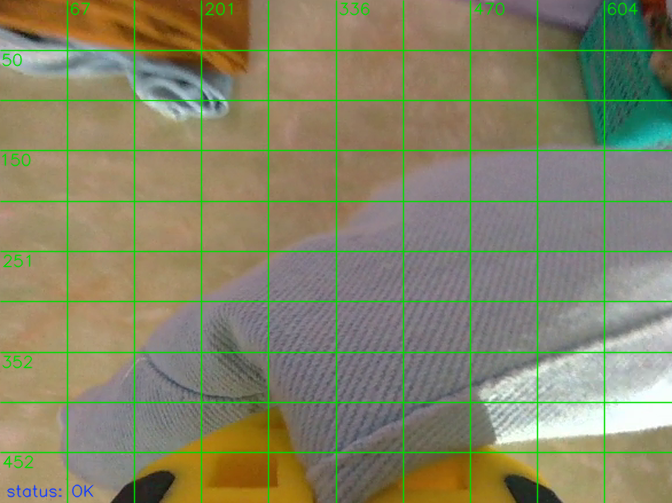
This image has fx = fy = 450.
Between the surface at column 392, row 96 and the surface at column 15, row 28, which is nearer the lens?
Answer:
the surface at column 15, row 28
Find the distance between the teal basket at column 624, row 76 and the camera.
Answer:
approximately 48.3 centimeters
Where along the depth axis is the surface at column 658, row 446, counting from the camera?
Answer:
approximately 38.4 centimeters
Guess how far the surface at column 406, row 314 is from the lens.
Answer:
approximately 7.4 centimeters
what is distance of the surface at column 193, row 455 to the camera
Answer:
approximately 6.7 centimeters
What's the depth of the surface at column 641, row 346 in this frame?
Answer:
approximately 7.6 centimeters
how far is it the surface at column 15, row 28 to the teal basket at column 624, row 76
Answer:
approximately 56.4 centimeters
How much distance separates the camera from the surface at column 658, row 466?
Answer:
approximately 37.5 centimeters
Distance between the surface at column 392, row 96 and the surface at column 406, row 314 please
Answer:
approximately 42.9 centimeters
